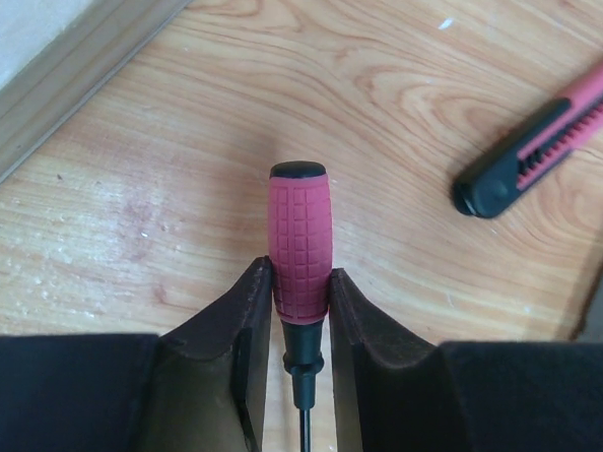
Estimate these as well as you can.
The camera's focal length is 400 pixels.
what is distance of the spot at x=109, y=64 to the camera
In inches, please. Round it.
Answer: Roughly 5 in.
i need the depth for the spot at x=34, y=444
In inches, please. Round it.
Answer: Its depth is about 1 in.
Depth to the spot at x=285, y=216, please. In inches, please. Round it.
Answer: 5 in.
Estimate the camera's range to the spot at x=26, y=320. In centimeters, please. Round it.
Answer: Close to 16 cm.
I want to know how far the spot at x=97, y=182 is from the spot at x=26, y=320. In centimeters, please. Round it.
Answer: approx 6 cm
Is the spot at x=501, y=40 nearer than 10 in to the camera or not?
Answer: yes
